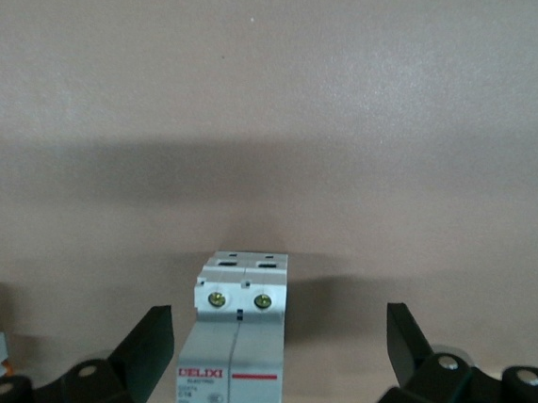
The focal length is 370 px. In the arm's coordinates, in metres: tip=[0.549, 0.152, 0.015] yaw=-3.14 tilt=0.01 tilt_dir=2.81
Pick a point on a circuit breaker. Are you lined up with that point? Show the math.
Circuit breaker: pixel (239, 328)
Where the gripper would land: (279, 311)
Offset right in the picture ≈ -0.014 m
Offset up in the picture ≈ 0.005 m, after correcting for the viewing angle (in raw pixels, the point is below the landing spot)
Picture right, in the arm's axes = (cos(yaw), sin(yaw)) = (cos(-3.14), sin(-3.14)) = (-1.000, -0.002)
Picture up, in the arm's axes = (-sin(yaw), cos(yaw)) = (0.002, -1.000)
Move = offset right × picture right + offset up × picture up = -0.014 × (-1.000, -0.002) + 0.005 × (0.002, -1.000) = (0.014, -0.005) m
Target = tip + move = (0.549, 0.152) + (0.014, -0.005) = (0.563, 0.147) m
Distance to move = √(0.014² + (-0.005)²) = 0.015 m
Lined up (within 0.02 m)? 0.015 < 0.02, so yes
